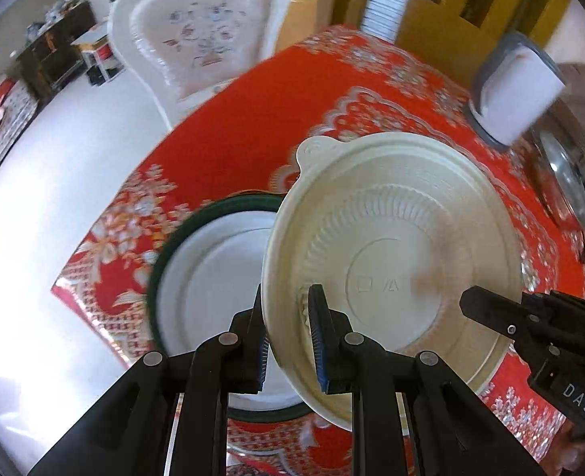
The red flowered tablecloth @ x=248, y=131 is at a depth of 12.2 in.
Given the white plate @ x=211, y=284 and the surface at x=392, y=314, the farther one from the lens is the white plate @ x=211, y=284.
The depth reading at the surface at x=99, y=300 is 8.6 in.
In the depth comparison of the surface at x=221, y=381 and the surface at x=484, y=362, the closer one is the surface at x=221, y=381.
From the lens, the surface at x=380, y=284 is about 5.4 in away.
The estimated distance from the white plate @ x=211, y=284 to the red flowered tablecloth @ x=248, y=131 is 8.7 in.
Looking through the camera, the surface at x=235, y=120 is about 12.5 in away.
